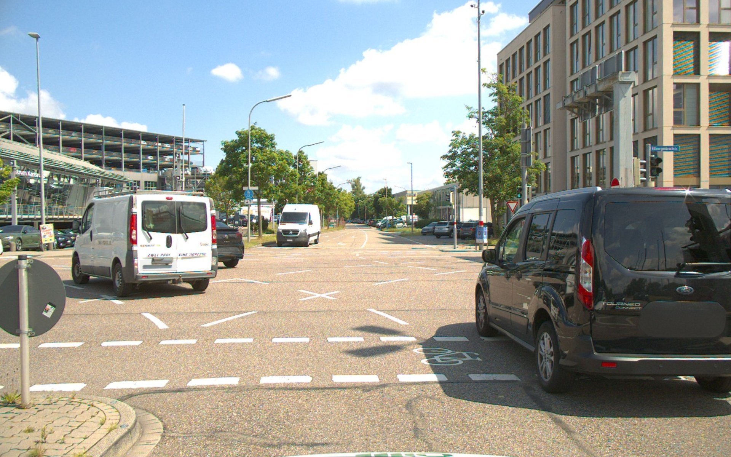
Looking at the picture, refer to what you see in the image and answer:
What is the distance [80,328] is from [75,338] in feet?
2.01

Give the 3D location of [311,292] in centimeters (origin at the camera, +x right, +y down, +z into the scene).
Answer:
(-125, 134, 1272)

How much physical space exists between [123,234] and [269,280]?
4.03 meters

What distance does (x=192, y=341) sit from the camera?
7851mm

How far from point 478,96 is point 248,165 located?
15742 mm

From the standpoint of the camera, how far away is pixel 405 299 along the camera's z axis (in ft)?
38.5

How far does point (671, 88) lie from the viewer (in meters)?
44.2

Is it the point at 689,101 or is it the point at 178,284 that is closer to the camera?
the point at 178,284

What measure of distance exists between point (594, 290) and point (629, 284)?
0.35 meters

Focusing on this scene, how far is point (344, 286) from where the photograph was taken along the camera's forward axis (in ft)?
45.3

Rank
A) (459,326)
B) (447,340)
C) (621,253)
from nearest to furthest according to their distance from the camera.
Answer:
(621,253), (447,340), (459,326)

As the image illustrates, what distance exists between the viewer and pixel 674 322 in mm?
4673

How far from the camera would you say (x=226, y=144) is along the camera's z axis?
142ft

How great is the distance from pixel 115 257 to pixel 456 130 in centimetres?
3732

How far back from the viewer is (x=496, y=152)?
146ft

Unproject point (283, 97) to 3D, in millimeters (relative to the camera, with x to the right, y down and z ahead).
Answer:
(-5803, -8000, 40626)

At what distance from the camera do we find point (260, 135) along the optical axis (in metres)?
43.3

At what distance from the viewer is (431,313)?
10049 millimetres

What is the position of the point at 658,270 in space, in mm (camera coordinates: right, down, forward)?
(2195, 330, 4706)

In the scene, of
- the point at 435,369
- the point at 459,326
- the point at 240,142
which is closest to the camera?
the point at 435,369

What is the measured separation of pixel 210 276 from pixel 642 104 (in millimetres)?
43410

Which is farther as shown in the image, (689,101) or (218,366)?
(689,101)

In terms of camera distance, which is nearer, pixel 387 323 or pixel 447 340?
pixel 447 340
